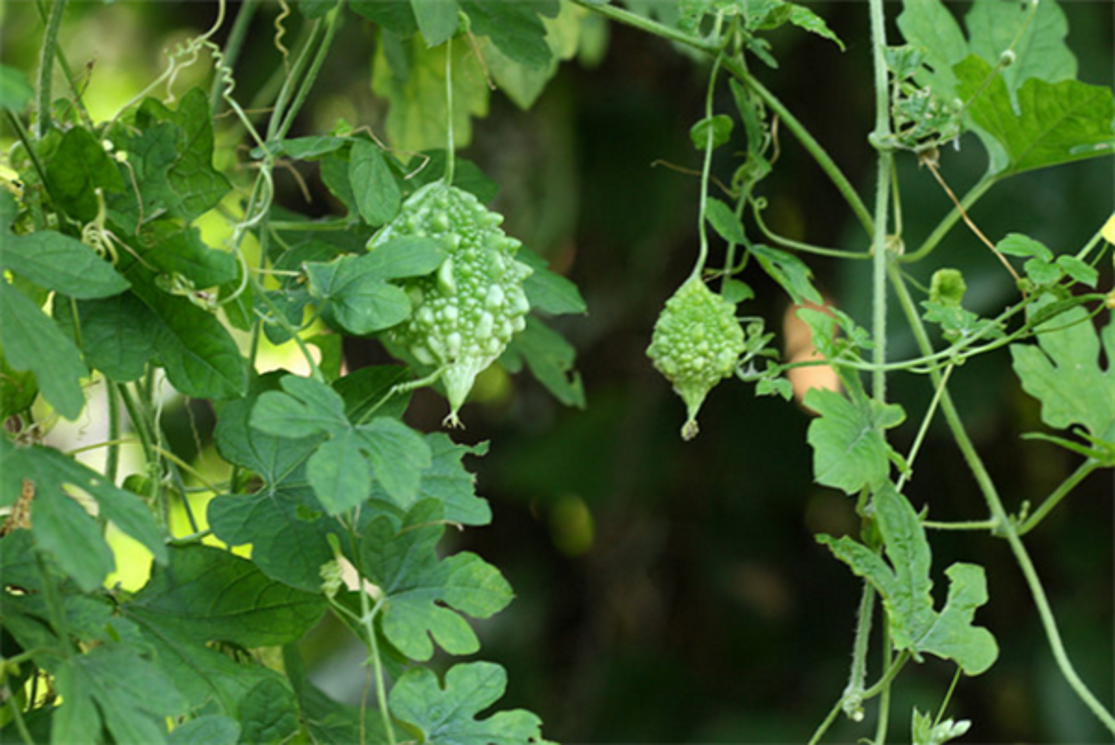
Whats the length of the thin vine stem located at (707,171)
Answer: 77 mm.
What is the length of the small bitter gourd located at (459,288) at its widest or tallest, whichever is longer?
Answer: 72 mm.
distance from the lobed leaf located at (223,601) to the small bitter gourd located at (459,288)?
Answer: 120 mm.
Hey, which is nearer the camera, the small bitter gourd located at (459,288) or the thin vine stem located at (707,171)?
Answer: The small bitter gourd.
